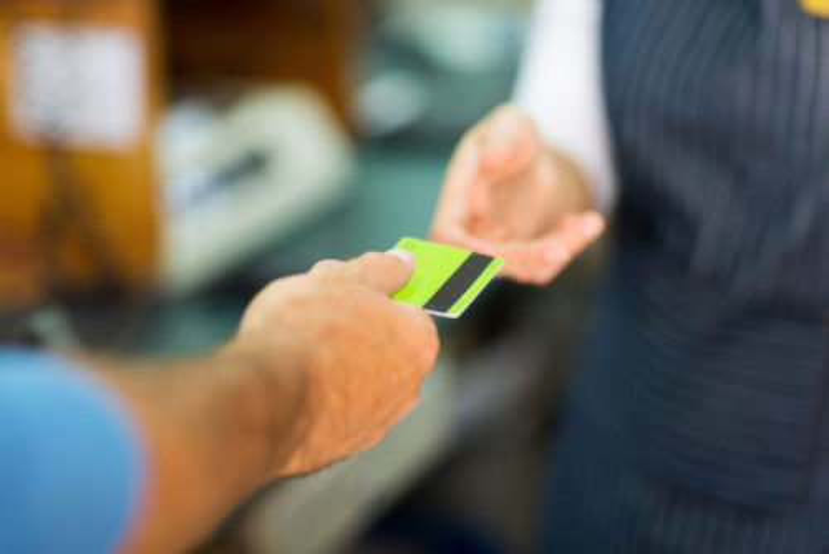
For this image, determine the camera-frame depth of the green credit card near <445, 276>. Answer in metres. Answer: ~0.803 m.
